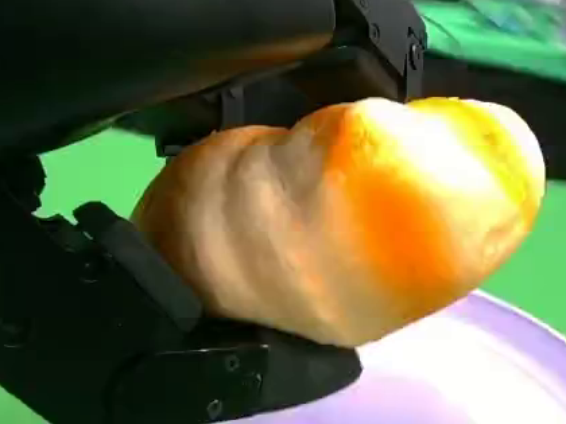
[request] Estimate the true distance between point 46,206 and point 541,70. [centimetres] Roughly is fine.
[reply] Best guess: 69 cm.
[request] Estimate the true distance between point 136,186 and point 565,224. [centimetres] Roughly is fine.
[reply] Best guess: 33 cm.
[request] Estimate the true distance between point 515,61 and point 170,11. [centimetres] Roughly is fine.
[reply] Best guess: 80 cm.
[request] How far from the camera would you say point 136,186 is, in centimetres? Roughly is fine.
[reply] I'd say 41 cm.
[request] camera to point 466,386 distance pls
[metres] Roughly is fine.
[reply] The camera is 0.23 m from point 466,386.
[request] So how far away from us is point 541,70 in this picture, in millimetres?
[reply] I'd estimate 748 mm.
